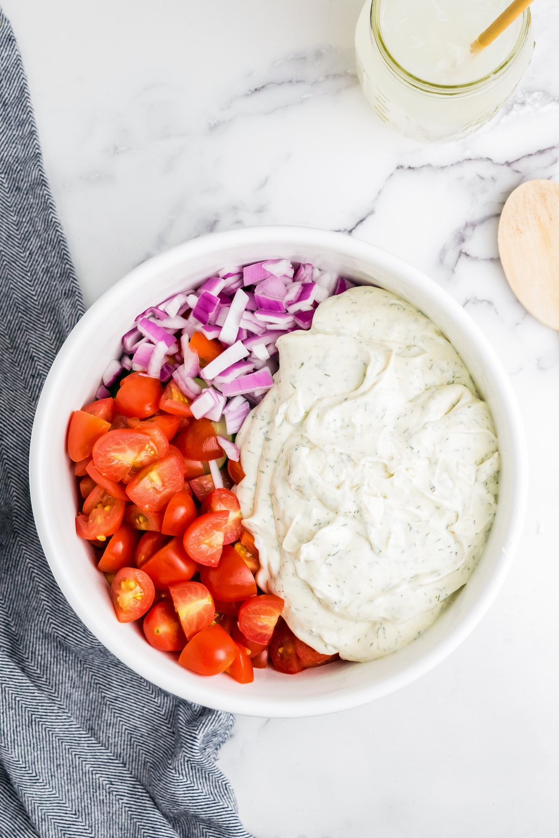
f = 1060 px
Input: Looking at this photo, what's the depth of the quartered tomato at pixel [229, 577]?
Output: Roughly 50.8 centimeters
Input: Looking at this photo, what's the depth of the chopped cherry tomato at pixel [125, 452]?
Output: Roughly 50.1 centimeters
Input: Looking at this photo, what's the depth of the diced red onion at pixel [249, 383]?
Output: Roughly 52.6 centimeters
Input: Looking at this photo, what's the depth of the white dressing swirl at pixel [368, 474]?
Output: Roughly 49.3 centimeters
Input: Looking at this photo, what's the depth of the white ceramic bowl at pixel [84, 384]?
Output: Roughly 51.6 centimeters
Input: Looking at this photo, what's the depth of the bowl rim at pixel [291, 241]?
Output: Roughly 49.7 centimeters
